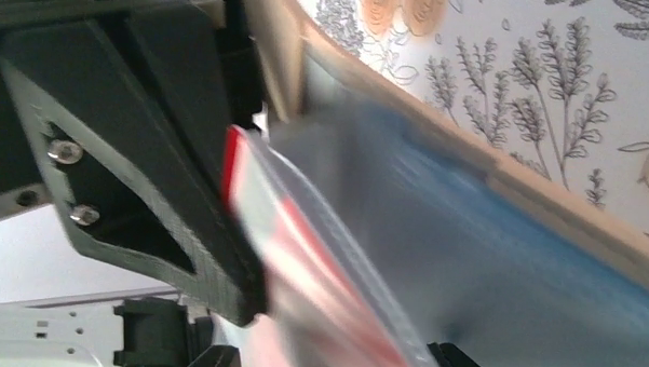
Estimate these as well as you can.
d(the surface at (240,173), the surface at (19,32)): 6.5 cm
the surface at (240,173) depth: 8.3 cm
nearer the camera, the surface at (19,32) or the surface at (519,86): the surface at (19,32)
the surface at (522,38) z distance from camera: 14.2 cm
